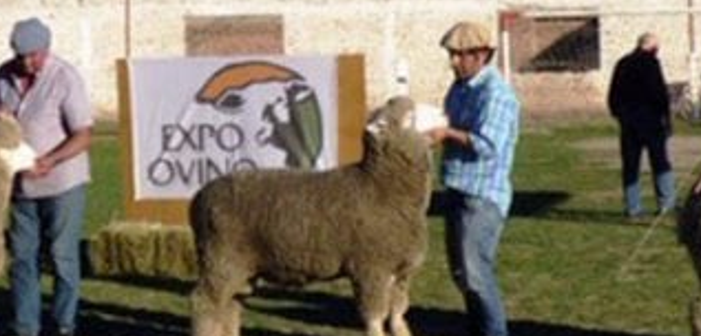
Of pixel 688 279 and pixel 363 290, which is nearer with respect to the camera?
pixel 363 290

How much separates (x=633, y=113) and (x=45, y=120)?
313 inches

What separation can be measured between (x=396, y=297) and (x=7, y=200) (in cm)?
205

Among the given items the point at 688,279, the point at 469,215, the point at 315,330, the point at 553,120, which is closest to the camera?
the point at 469,215

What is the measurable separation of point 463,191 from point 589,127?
2475 cm

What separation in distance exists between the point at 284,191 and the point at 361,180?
42cm

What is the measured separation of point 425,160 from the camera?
29.2 feet

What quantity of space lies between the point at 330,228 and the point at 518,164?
49.4 feet

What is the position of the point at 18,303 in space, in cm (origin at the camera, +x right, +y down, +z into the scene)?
(-177, 73, 980)

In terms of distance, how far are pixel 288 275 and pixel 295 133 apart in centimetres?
404

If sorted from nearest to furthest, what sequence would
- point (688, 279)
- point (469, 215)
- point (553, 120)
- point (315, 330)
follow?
point (469, 215) < point (315, 330) < point (688, 279) < point (553, 120)

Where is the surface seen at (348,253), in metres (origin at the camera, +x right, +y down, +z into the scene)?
(-0.01, 0.41, 8.96)

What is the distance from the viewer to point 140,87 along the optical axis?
43.7ft

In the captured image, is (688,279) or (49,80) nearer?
(49,80)

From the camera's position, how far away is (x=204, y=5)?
38176 millimetres

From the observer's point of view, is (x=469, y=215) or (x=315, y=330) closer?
(x=469, y=215)

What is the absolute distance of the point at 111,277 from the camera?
13039 mm

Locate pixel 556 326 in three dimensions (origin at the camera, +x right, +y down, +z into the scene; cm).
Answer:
(116, 89, 1069)

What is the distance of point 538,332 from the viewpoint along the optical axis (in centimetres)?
1047

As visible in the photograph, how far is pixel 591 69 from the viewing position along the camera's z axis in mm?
37981

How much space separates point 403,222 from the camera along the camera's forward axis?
8.92m

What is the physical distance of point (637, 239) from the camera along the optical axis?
15134mm

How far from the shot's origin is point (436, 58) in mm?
37461
